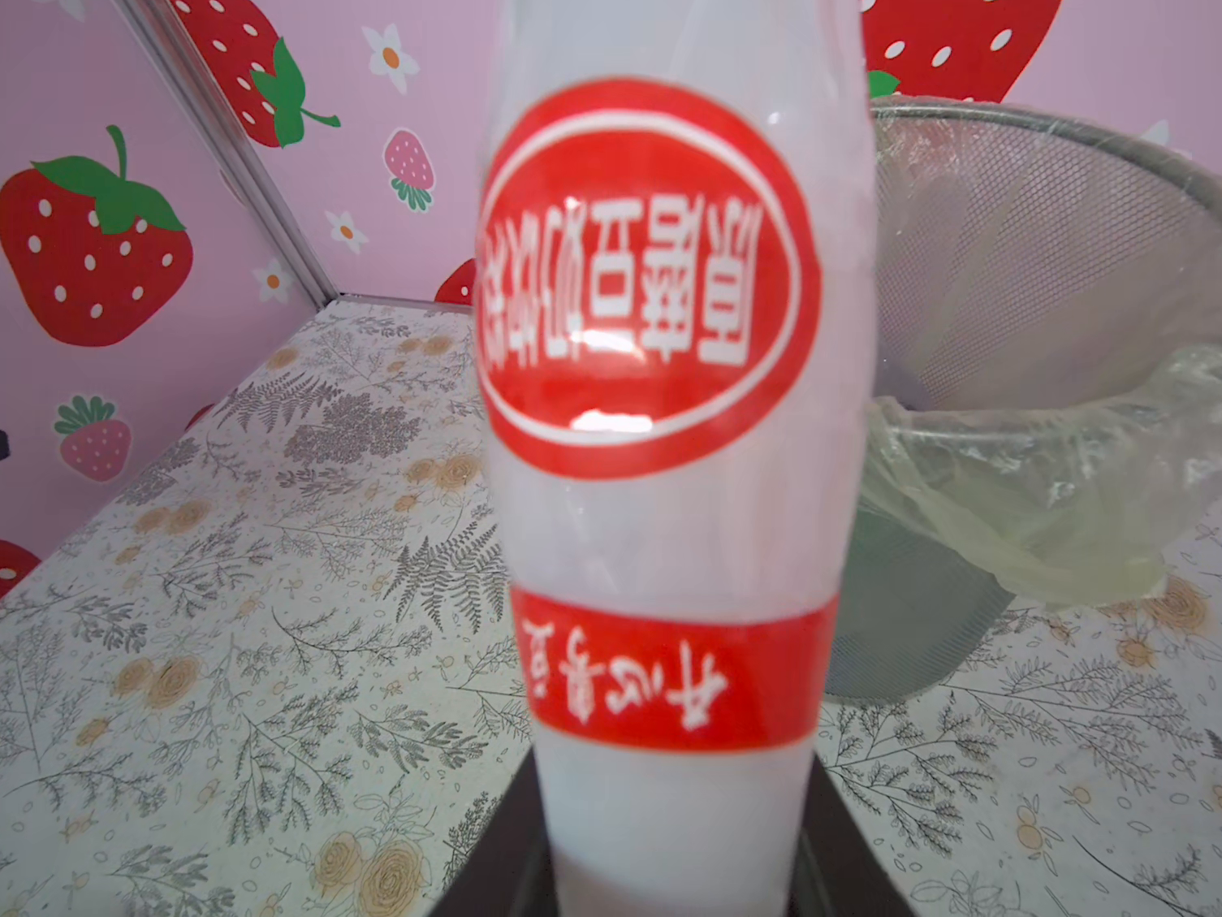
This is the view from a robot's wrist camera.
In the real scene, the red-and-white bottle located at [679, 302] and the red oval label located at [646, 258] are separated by 5 mm, point to point.
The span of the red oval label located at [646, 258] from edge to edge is 38 mm.
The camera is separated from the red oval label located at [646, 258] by 54 mm.
